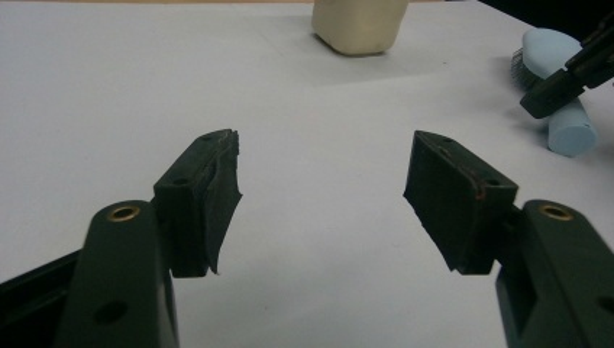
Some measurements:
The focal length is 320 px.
between the surface at (268, 74) and the surface at (322, 186) which is further from camera The surface at (268, 74)
depth check: the surface at (407, 52) beyond the surface at (13, 135)? (yes/no) Yes
Between the surface at (394, 202) and the surface at (15, 67), which is nearer the lens? The surface at (394, 202)
Could you tell me how far apart the surface at (13, 135) and the surface at (15, 67) really are? 88 mm
How far does the camera sit from the surface at (327, 238)? 168 mm
Let me check the distance from the surface at (407, 52) to the surface at (394, 202). 262 mm
